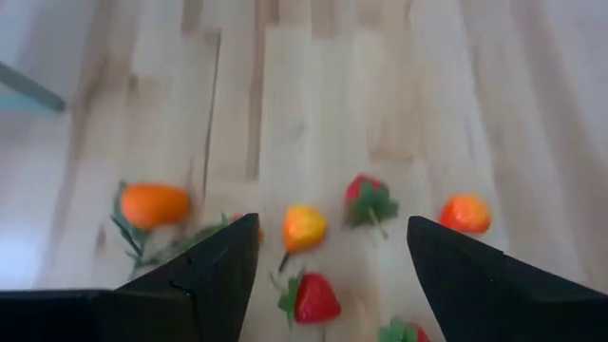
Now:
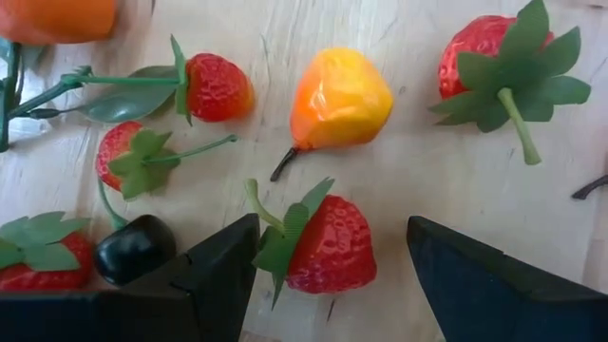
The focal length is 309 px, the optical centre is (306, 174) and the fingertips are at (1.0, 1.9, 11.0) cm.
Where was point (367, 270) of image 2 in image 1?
[335, 308]
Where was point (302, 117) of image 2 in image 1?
[287, 238]
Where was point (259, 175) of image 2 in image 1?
[272, 270]
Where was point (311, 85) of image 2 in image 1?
[289, 223]
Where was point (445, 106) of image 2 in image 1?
[349, 220]
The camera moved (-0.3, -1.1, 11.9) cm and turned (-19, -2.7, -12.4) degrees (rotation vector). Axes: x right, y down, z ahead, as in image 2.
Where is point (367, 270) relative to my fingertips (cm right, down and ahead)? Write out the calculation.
Same point in image 1: (335, 308)
Lens distortion: small
Corrected for the turn = (335, 308) rotated by (19, 2.7, 12.4) degrees = (330, 203)
Parallax in y = 203 - 270 = -67 px
Pixels from centre = 203 - 174 = 29 px
Depth = (focal length · move down - pixels from centre · move ahead) / parallax = (309 · (-1.1) - 29 · 11.9) / (-67) = (-339.9 - 345.1) / (-67) = -685 / (-67) = 10.2 cm
Right of the camera = (x - centre x) · depth / focal length = (367 - 306) · 10.2 / 309 = 2.0 cm
Down from the camera = (y - centre y) · depth / focal length = (270 - 174) · 10.2 / 309 = 3.2 cm
Offset = (right, down, depth) - fingertips = (2.0, 3.2, 10.2) - (1.0, 1.9, 11.0) = (1.0, 1.3, -0.8) cm
Would closing now pinch that exact spot? yes
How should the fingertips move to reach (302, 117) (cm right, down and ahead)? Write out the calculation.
Same point in image 1: (287, 238)
Lens distortion: small, but there's too little parallax to triangulate reliably
Depth by eye ≈ 9.6 cm
Right of the camera = (x - centre x) · depth / focal length = (302 - 306) · 9.6 / 309 = -0.1 cm
Down from the camera = (y - centre y) · depth / focal length = (117 - 174) · 9.6 / 309 = -1.8 cm
Offset = (right, down, depth) - fingertips = (-0.1, -1.8, 9.6) - (1.0, 1.9, 11.0) = (-1.1, -3.7, -1.4) cm
Would closing now pinch that exact spot? no
